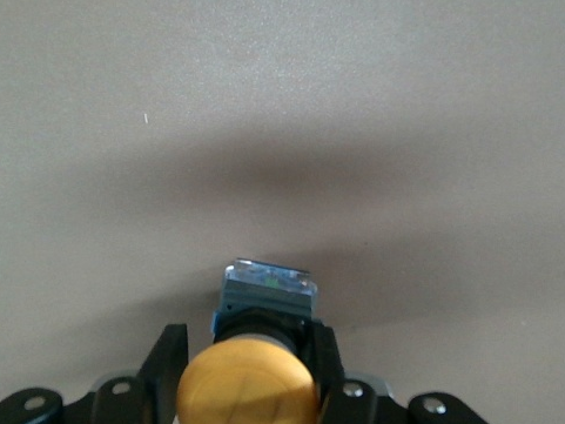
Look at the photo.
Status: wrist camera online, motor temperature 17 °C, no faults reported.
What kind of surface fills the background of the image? A plain, grey-beige surface
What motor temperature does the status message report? 17 °C
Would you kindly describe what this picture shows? The picture shows a device with a rounded orange-yellow part, a translucent bluish piece and black bracket-like arms at the bottom edge, in front of a plain, softly shadowed surface.
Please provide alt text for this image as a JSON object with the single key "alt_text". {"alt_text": "A rounded orange-yellow part with a clear-topped piece behind it and black brackets on either side, seen against a plain grey-beige surface."}
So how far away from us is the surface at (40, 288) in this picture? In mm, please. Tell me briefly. Roughly 199 mm from the viewpoint.
